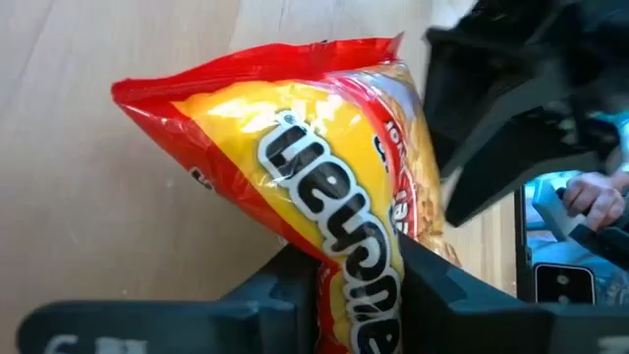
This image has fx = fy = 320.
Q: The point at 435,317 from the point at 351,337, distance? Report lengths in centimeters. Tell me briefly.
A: Measured in 3D, the distance from the point at 435,317 to the point at 351,337 is 2.1 centimeters.
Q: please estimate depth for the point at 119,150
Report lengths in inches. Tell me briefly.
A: The point at 119,150 sits 3.4 inches from the camera.
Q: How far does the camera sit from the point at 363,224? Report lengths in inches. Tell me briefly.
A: The point at 363,224 lies at roughly 2.7 inches from the camera.
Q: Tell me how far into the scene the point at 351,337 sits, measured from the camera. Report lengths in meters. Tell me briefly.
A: The z-distance from the camera to the point at 351,337 is 0.073 meters.
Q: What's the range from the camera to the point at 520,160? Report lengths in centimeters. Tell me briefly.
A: The point at 520,160 has a depth from the camera of 16.3 centimeters.
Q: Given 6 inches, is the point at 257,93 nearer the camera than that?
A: Yes
